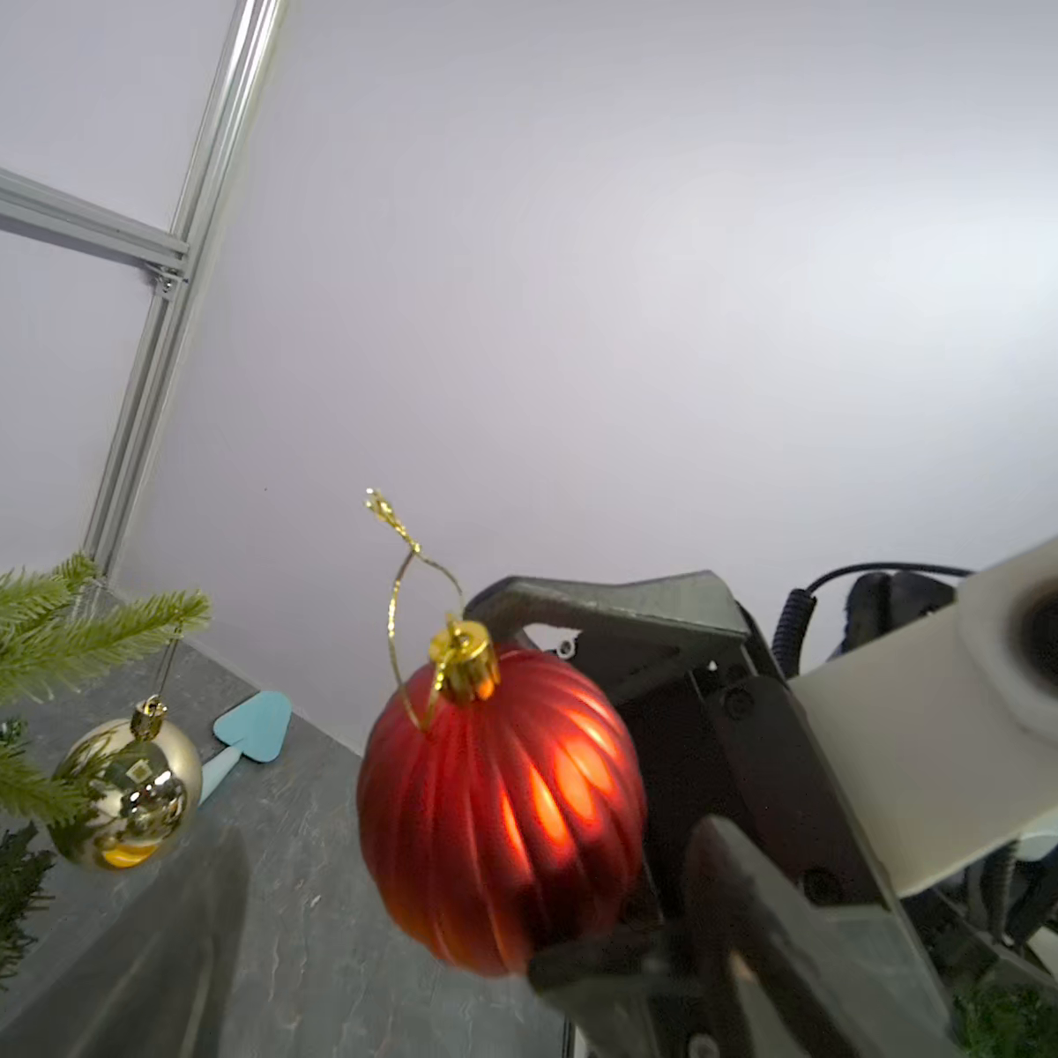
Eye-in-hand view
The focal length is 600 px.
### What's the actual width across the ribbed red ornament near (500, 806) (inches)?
1.9

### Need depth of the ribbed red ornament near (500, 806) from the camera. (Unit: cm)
9.0

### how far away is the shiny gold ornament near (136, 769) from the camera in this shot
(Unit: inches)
9.6

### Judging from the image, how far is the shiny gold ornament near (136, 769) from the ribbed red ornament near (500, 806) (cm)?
21.4

